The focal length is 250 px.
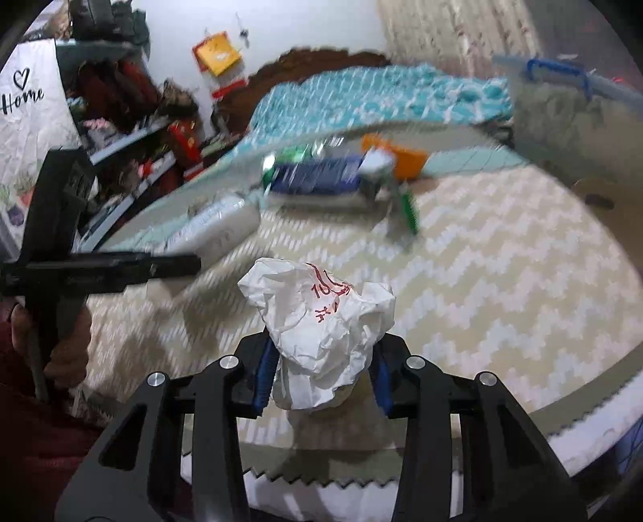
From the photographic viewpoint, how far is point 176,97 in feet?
5.216

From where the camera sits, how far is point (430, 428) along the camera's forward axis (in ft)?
0.157

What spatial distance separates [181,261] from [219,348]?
72mm

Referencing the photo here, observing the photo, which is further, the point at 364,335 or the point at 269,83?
the point at 269,83

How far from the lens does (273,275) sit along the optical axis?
0.326ft

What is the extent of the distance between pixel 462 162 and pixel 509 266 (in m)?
0.213

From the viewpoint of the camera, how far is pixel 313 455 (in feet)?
0.327

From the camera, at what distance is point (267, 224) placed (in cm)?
29.4

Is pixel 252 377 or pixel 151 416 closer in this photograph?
pixel 151 416

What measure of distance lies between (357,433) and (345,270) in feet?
0.406

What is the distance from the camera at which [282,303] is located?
9.7 cm

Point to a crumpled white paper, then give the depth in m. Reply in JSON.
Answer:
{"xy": [322, 321], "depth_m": 0.092}

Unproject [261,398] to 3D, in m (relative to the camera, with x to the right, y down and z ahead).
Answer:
(-0.019, 0.044, 0.068)

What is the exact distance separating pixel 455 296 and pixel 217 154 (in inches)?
86.32

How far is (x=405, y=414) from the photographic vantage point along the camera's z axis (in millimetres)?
63

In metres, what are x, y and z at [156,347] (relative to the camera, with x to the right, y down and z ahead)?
(-0.157, 0.084, 0.187)

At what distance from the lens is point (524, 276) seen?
0.137m

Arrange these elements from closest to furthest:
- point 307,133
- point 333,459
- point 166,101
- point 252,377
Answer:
point 252,377, point 333,459, point 307,133, point 166,101

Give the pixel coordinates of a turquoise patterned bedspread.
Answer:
(382, 96)
